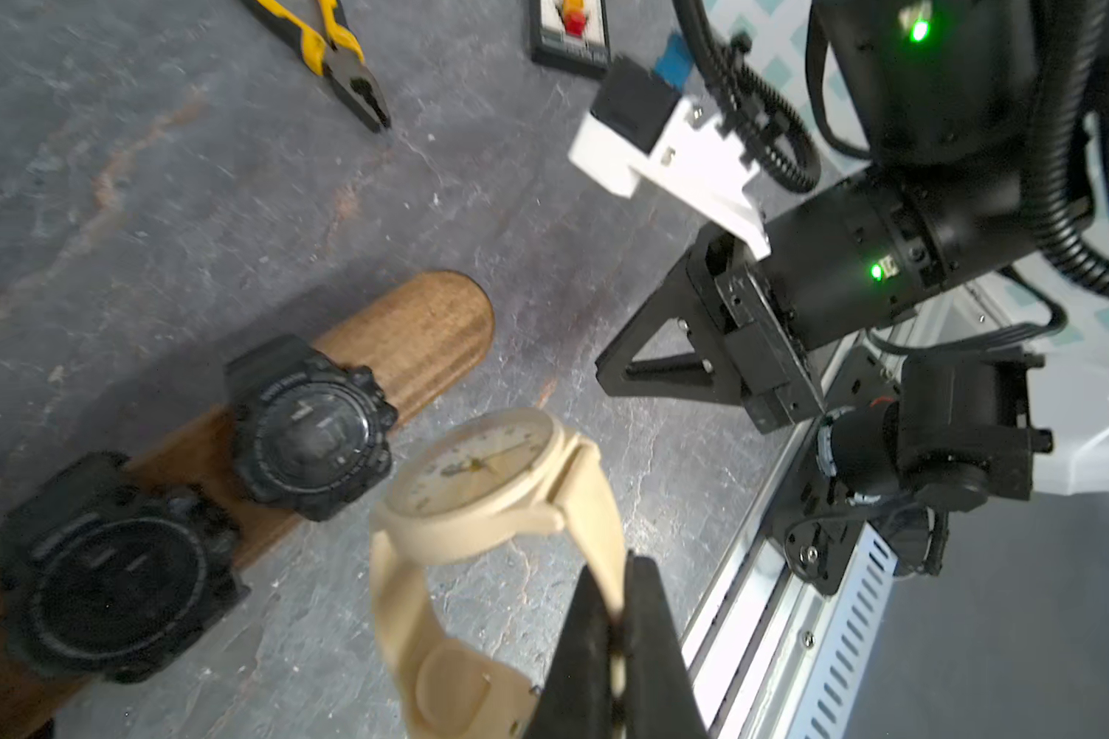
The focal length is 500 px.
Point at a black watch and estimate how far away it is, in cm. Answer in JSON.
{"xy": [313, 411], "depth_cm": 18.6}
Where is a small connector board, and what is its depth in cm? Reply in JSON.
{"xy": [569, 40], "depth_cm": 42.0}
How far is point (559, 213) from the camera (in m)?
0.378
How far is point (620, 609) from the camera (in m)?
0.079
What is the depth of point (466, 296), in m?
0.238
